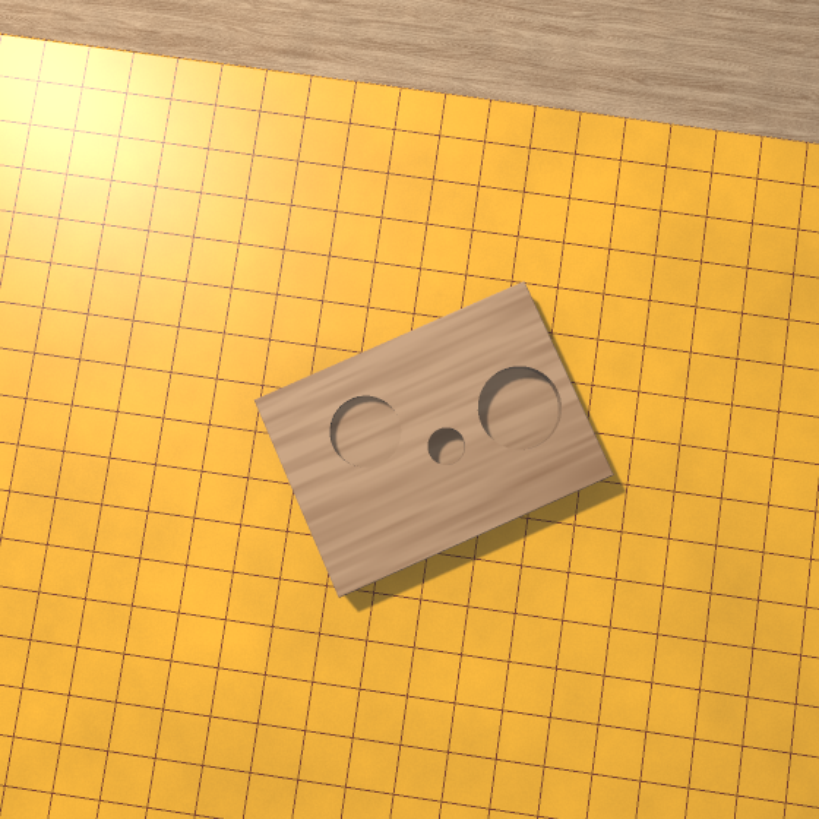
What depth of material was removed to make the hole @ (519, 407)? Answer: 0.007 meters
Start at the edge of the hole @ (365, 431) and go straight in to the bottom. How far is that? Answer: 0.004 meters
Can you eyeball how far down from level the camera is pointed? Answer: 86 degrees
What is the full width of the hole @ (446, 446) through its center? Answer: 0.016 meters
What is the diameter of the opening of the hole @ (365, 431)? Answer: 0.031 meters
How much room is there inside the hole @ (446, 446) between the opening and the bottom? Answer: 0.008 meters
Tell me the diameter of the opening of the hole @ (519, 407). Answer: 0.036 meters
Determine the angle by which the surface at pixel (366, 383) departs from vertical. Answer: 90 degrees
